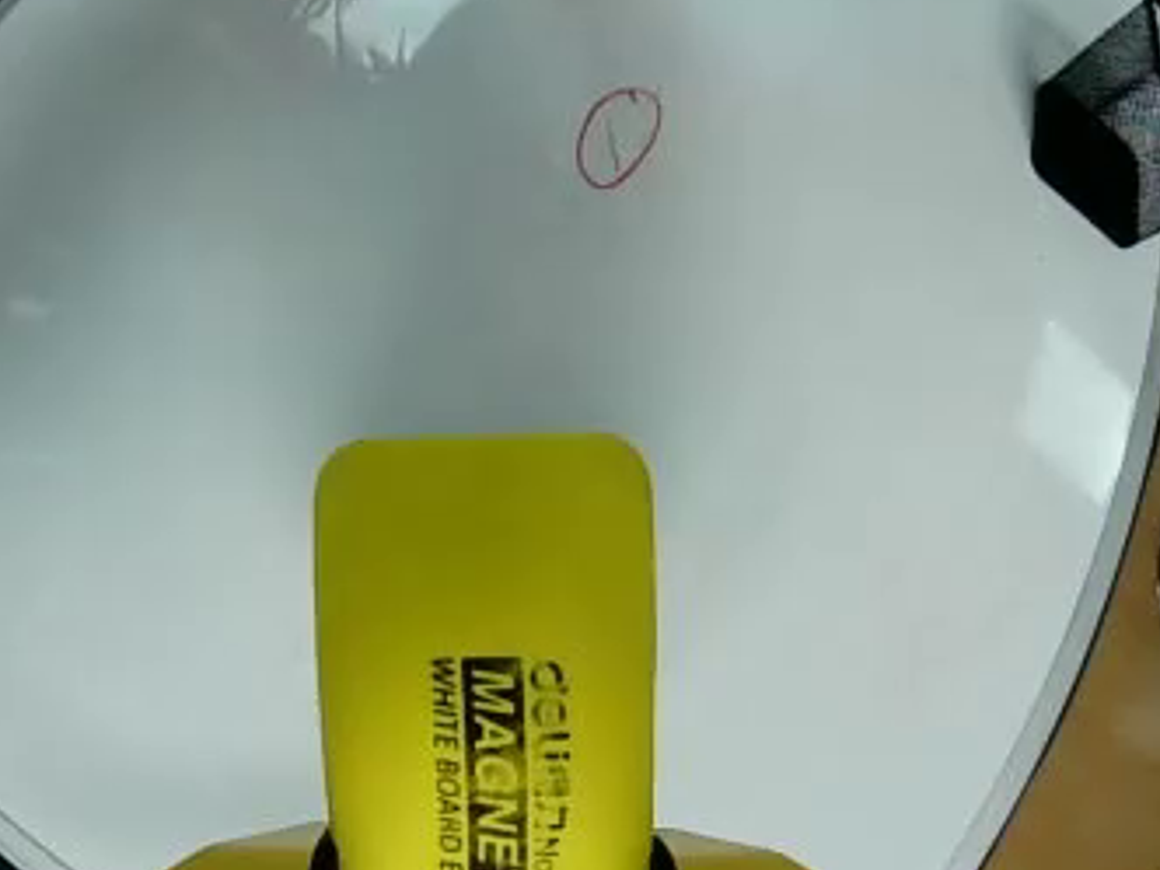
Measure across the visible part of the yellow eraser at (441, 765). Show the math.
True span ≈ 4.3 cm
Opposite edges: (326, 765), (651, 765)
Span in the image = 651 - 326 = 325 px
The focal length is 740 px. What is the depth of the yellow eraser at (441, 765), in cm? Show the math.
Distance = focal length * true span / span in the image = 740 * 4.3 / 325 = 9.8 cm
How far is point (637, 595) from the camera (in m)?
0.097
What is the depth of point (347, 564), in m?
0.095
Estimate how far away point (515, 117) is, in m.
0.239
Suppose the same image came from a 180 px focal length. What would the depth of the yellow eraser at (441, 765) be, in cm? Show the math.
Distance = focal length * true span / span in the image = 180 * 4.3 / 325 = 2.4 cm
